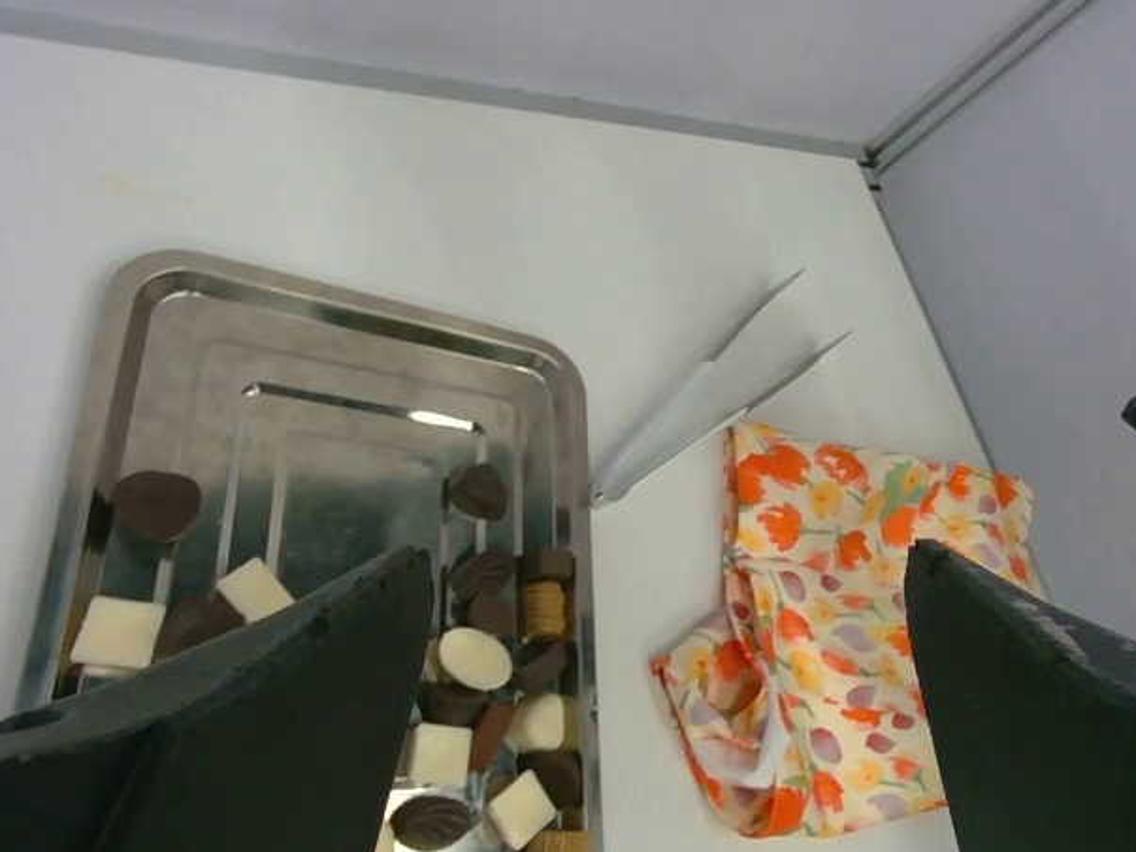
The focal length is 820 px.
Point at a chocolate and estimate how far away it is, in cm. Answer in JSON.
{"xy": [155, 498], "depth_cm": 36.0}
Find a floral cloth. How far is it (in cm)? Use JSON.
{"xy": [794, 658], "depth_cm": 53.6}
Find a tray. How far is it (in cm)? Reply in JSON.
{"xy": [289, 387], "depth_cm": 42.7}
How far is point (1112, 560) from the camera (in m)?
0.801
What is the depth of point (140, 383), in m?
0.387
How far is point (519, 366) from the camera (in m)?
0.515
